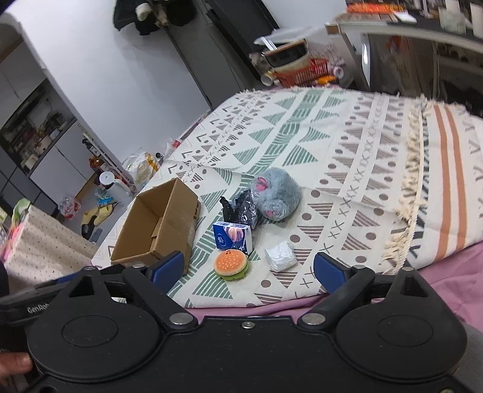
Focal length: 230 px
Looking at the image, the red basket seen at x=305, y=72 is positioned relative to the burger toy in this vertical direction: up.
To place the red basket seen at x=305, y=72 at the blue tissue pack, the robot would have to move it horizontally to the left in the image.
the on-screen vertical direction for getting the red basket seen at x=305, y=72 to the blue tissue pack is down
